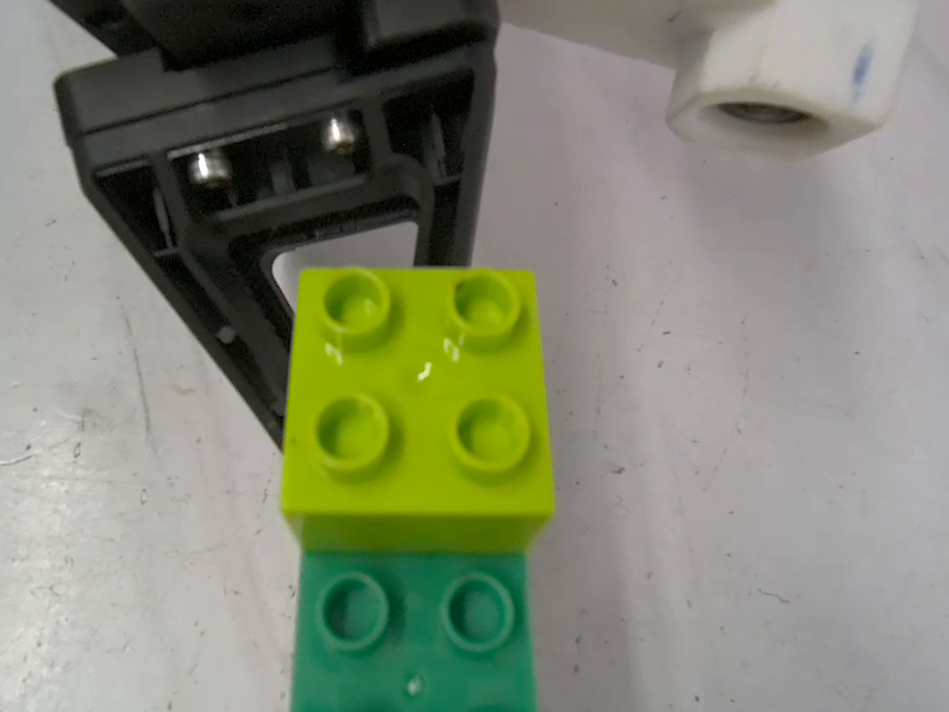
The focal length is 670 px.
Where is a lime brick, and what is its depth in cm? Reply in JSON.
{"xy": [417, 449], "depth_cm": 8.0}
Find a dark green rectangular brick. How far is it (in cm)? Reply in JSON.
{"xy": [410, 683], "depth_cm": 8.1}
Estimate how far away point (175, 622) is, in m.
0.157
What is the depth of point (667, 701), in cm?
16.3
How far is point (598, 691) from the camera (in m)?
0.162
